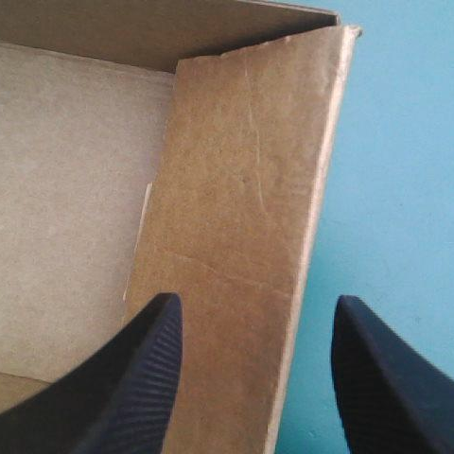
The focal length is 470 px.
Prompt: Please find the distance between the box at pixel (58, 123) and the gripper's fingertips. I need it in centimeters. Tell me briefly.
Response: The fingertips are 17.8 cm from the box.

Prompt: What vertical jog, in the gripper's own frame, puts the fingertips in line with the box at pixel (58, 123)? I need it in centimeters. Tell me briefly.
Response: It's 2.6 cm up.

